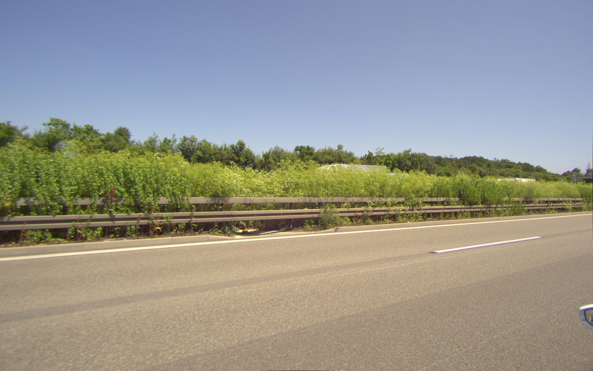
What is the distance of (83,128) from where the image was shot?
2937 cm

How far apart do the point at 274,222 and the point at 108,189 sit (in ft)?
18.2

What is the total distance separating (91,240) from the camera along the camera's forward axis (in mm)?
7429

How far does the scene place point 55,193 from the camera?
7534mm

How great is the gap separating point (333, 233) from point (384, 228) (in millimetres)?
2820

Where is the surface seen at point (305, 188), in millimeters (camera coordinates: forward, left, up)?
(11850, -263, -39)

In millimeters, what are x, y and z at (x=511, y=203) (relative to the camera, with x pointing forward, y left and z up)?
(19538, -13692, -971)

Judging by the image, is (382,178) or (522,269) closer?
(522,269)

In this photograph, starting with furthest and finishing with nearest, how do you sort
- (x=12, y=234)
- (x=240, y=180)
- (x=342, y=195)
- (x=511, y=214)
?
(x=511, y=214), (x=342, y=195), (x=240, y=180), (x=12, y=234)

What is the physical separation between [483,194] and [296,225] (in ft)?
42.0

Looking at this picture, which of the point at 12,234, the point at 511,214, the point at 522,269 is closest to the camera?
the point at 522,269

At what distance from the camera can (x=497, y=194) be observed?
18.5 m

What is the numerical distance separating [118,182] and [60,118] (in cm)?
2820

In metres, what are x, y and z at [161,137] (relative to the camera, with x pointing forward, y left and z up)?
(33.85, 15.33, 5.40)

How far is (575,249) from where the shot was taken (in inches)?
313

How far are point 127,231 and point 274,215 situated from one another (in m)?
4.52

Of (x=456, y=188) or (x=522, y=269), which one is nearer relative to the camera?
(x=522, y=269)

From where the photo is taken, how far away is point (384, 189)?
13.7 metres

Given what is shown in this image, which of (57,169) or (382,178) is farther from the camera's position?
(382,178)

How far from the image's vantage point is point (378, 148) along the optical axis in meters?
49.2

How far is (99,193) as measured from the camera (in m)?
8.45

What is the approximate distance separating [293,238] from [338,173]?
4.35 metres

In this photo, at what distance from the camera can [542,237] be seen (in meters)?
10.1
